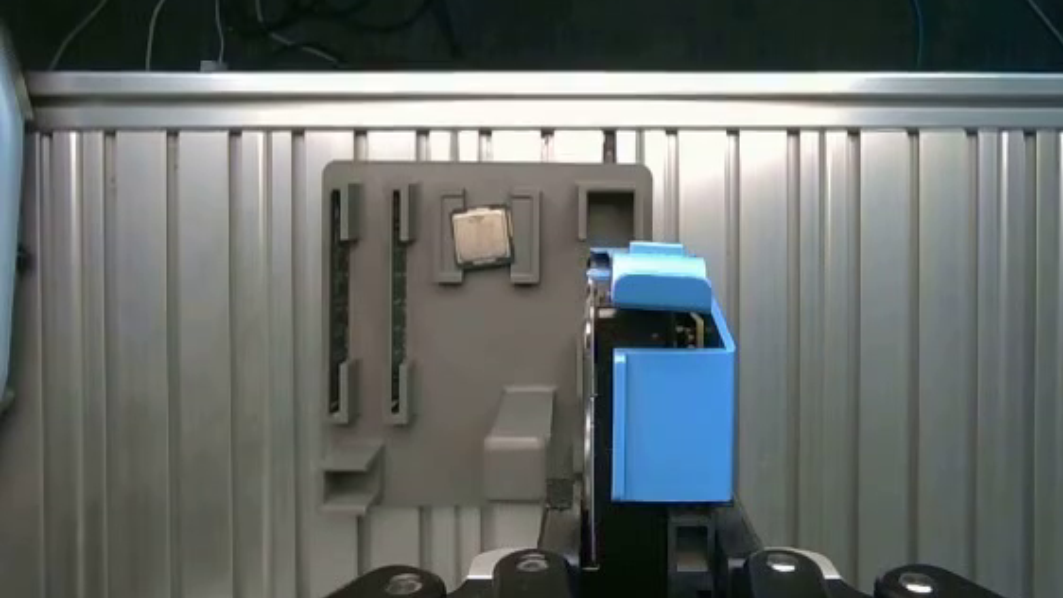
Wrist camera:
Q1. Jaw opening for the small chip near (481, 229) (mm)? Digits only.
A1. 35

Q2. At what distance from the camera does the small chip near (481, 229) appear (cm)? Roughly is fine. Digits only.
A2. 46

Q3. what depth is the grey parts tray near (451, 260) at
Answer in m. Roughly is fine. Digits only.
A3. 0.46

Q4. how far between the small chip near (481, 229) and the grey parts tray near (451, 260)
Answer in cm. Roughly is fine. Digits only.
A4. 3

